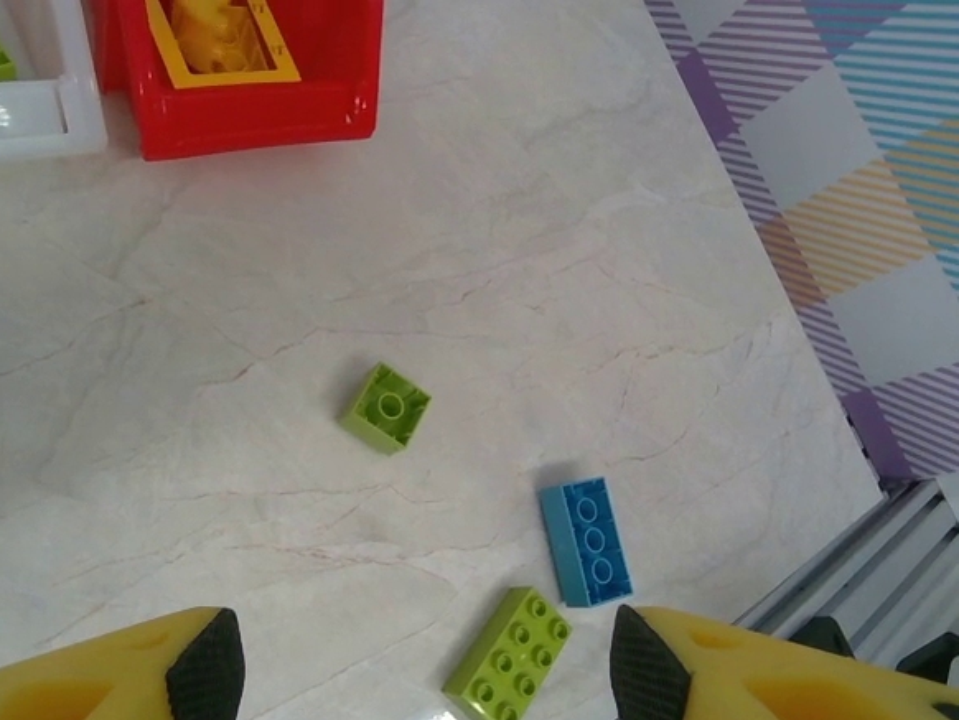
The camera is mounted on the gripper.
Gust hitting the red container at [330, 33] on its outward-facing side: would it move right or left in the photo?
Right
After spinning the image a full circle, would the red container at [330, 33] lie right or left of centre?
Left
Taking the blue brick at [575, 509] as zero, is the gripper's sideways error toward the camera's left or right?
Left
